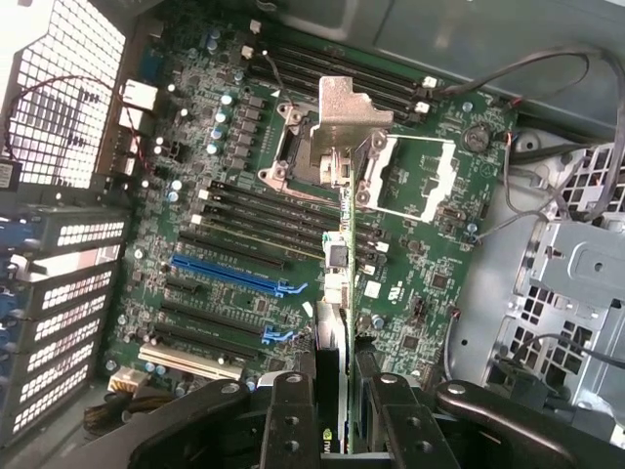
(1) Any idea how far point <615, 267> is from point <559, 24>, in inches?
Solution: The real-world distance between point <615, 267> and point <559, 24> is approximately 6.2 in.
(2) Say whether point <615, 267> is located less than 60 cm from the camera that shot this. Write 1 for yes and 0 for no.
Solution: 1
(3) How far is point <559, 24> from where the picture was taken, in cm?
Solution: Looking through the camera, point <559, 24> is about 21.0 cm away.
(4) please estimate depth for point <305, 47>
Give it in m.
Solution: Point <305, 47> appears at a camera distance of 0.310 m.
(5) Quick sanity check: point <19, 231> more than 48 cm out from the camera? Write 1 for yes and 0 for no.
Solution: 0
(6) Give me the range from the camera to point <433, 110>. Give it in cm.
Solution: From the viewpoint of this photo, point <433, 110> is 31.8 cm away.
